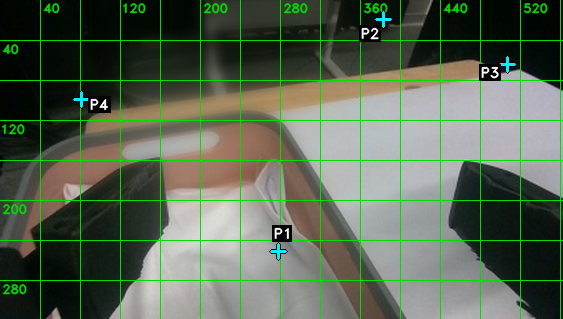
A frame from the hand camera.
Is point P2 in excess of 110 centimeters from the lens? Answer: yes
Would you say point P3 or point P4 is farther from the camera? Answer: point P4
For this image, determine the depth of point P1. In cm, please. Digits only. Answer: 24.7
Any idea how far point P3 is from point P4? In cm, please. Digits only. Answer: 184.8
